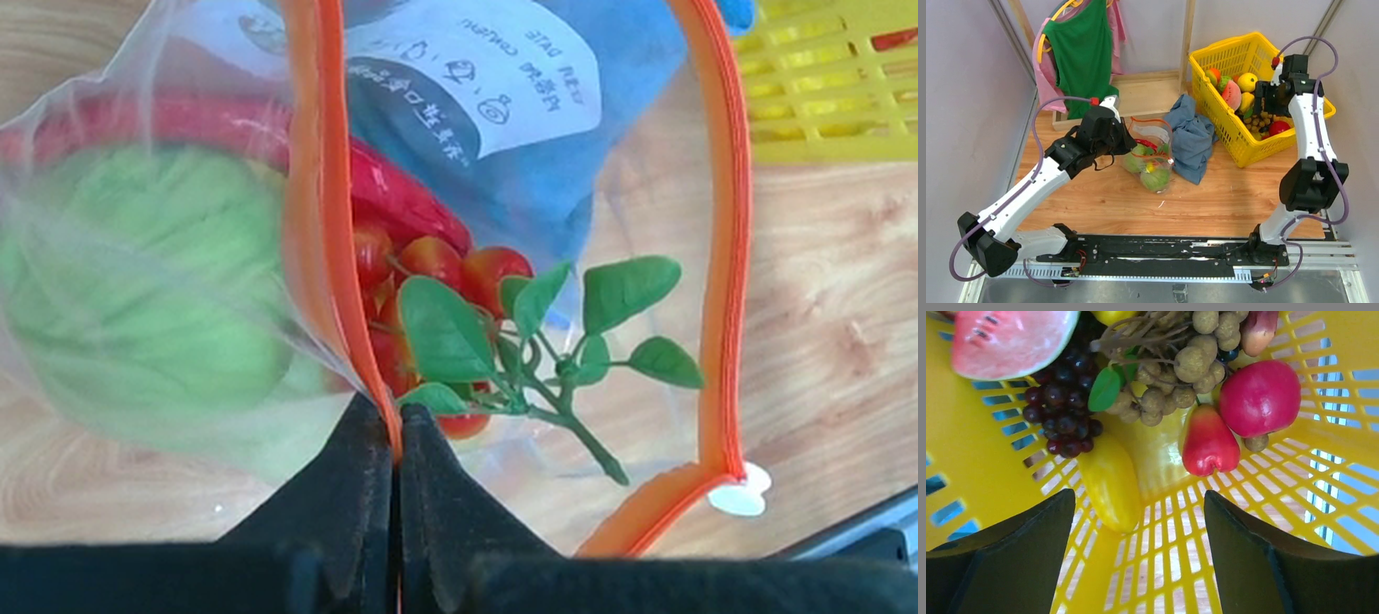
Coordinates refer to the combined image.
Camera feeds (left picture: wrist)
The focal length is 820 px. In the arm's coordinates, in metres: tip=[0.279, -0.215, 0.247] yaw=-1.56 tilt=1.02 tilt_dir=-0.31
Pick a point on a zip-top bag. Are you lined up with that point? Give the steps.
Zip-top bag: at (648, 222)
Where the gripper would land if lowered straight down: (161, 383)
Offset right in the picture ≈ 0.279 m
Offset up in the picture ≈ 0.098 m
Picture right, in the arm's axes = (cos(yaw), sin(yaw)) = (cos(-1.56), sin(-1.56)) = (0.011, -1.000)
Picture up, in the arm's axes = (-sin(yaw), cos(yaw)) = (1.000, 0.011)
Move = offset right × picture right + offset up × picture up = 0.279 × (0.011, -1.000) + 0.098 × (1.000, 0.011) = (0.101, -0.278) m
Goal = tip + move = (0.279, -0.215) + (0.101, -0.278) = (0.380, -0.493) m
Length of the move = √(0.101² + (-0.278)²) = 0.296 m
Lined up (within 0.02 m)? 0.296 ≥ 0.02, so no
